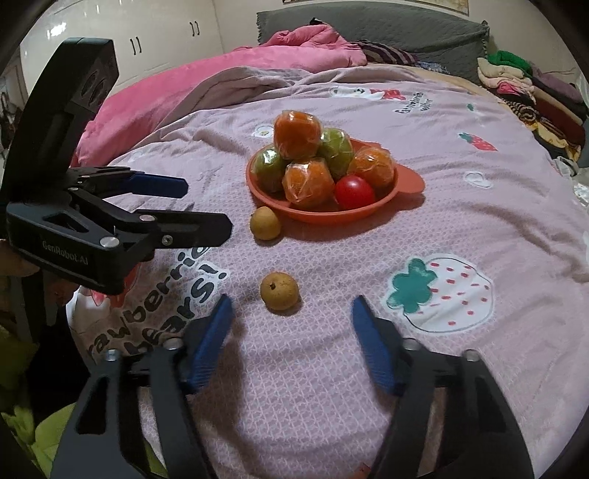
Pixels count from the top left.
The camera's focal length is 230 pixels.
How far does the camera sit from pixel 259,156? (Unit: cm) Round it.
around 19 cm
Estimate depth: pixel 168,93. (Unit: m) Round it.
around 0.36 m
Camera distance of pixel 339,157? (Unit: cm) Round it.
around 18 cm
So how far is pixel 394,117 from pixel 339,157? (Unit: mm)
around 197 mm
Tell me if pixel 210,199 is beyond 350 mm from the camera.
no
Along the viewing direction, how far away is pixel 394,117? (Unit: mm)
around 283 mm
